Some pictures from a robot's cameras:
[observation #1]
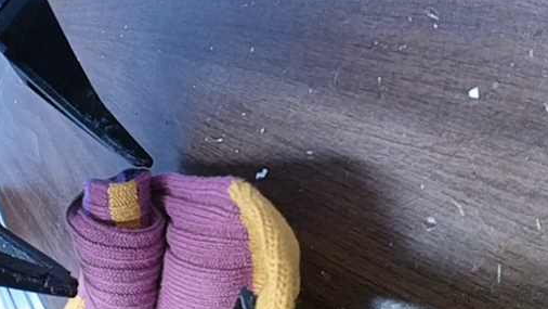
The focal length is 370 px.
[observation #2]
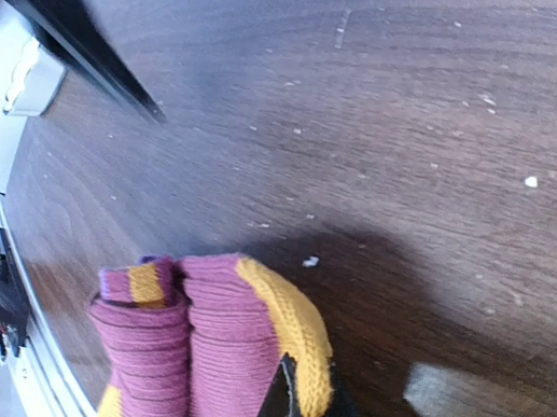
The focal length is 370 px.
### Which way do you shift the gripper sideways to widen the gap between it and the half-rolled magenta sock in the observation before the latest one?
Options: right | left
right

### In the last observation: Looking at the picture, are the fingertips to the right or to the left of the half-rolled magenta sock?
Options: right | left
right

